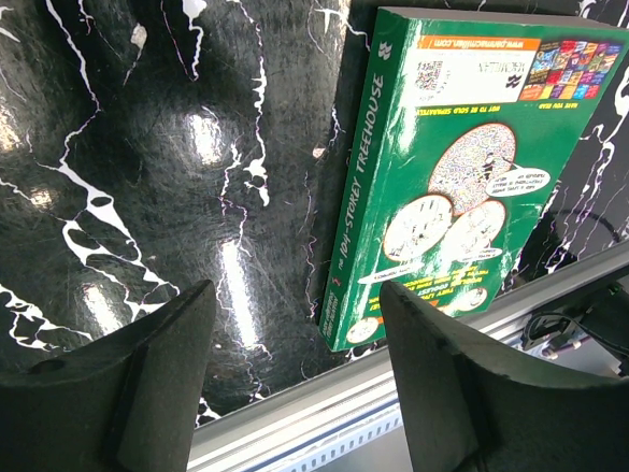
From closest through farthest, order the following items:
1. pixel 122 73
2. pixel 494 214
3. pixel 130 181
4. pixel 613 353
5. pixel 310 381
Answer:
pixel 122 73 < pixel 130 181 < pixel 494 214 < pixel 310 381 < pixel 613 353

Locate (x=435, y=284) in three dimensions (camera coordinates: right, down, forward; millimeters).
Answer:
(79, 31, 274)

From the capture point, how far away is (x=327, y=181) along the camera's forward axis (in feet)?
0.698

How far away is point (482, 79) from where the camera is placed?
0.184 meters

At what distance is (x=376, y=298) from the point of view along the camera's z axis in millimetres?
253

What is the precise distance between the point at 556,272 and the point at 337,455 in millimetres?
290

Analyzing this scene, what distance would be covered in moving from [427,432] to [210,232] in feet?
0.444

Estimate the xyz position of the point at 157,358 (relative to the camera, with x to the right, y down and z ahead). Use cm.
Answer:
(-3.3, 2.6, 8.8)

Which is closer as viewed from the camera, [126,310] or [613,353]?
[126,310]

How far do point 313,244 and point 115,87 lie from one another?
12.8 centimetres

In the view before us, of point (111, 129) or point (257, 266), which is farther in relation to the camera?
point (257, 266)

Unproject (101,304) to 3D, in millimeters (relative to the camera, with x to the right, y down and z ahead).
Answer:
(-101, 33, 197)

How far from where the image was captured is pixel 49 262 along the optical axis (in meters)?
0.173

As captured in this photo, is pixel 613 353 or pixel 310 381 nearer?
pixel 310 381

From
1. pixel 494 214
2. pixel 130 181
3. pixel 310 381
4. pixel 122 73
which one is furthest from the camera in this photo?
pixel 310 381

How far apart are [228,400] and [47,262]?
16.7 cm

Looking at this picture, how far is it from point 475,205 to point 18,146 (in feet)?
0.714

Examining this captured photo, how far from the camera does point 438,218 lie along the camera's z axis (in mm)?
232

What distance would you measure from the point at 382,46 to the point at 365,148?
0.045m

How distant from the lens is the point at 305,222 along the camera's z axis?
8.80 inches

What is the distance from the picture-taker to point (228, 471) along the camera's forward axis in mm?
357

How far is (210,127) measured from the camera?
0.169m

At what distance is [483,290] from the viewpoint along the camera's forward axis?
0.300 m
